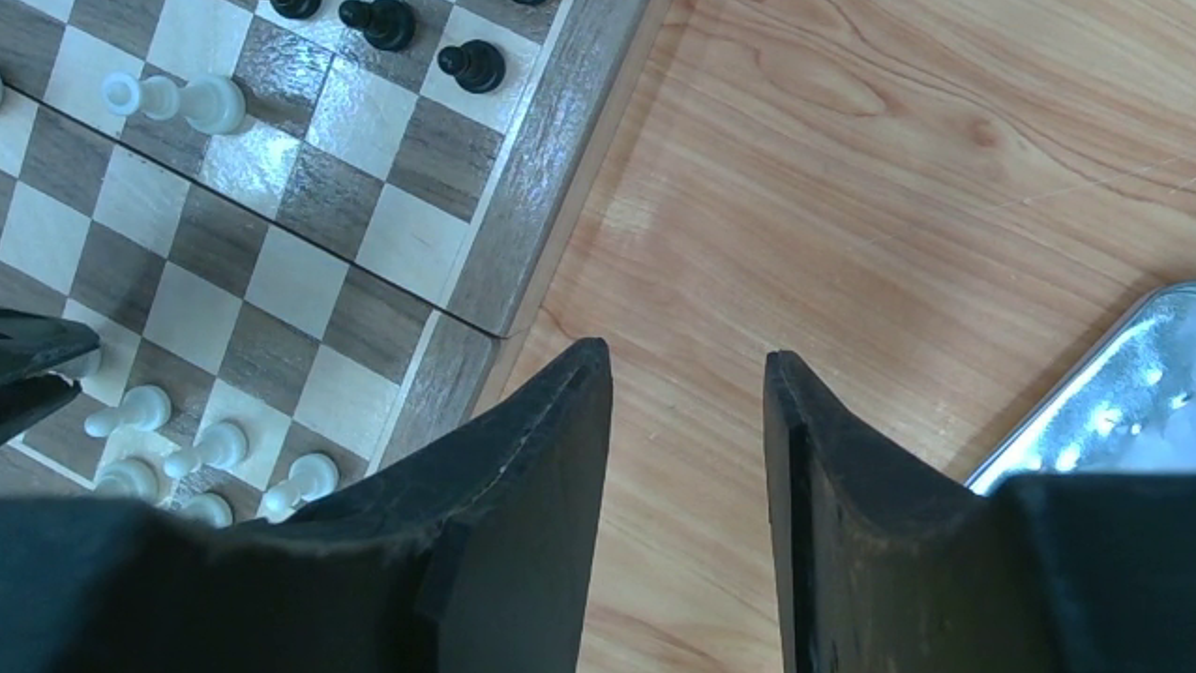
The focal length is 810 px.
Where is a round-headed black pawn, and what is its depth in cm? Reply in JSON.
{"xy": [473, 62], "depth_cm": 23.7}
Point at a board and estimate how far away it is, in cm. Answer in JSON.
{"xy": [300, 263], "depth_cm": 26.0}
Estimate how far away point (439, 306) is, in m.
0.254
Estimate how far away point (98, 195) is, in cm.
26.8
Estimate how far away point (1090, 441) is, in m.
0.250
